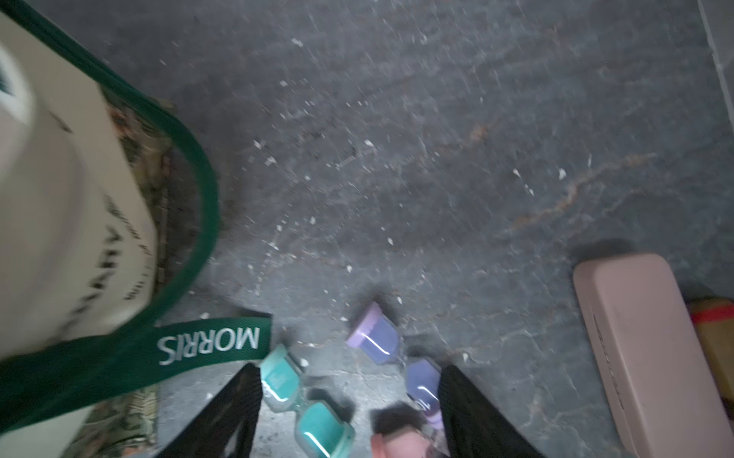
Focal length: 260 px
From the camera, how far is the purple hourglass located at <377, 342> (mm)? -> 223 millimetres
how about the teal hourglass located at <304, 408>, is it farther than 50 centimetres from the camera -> Nope
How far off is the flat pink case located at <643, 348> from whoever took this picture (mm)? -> 218 millimetres
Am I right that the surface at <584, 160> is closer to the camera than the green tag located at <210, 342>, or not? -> Nope
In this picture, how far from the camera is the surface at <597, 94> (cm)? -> 28.7 centimetres
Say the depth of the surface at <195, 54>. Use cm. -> 31.1 centimetres
